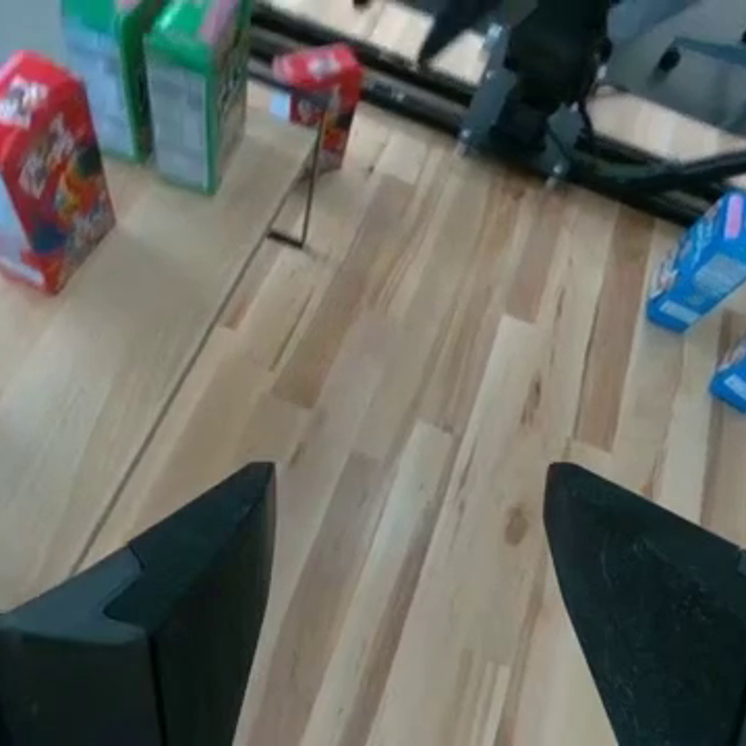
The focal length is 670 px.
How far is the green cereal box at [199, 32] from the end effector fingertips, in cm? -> 35.7 centimeters
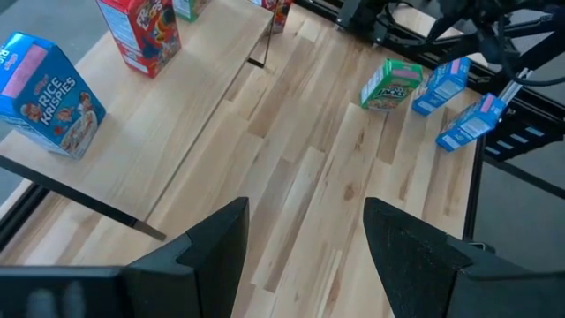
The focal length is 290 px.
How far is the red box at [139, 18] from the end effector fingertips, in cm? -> 32.6 centimeters
